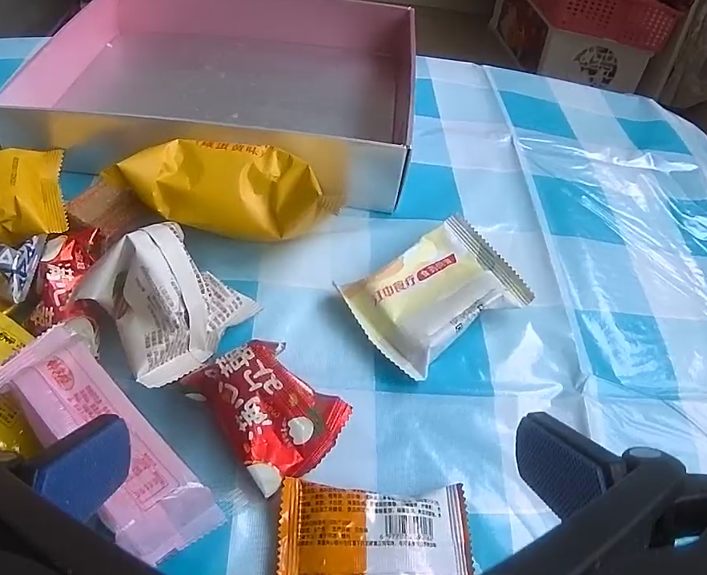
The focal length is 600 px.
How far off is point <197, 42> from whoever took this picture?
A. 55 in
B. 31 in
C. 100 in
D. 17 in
D
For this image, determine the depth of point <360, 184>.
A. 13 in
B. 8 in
A
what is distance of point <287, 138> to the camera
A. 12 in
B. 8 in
A
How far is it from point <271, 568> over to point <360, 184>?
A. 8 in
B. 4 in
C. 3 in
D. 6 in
A
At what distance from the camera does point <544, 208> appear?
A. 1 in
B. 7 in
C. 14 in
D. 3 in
C
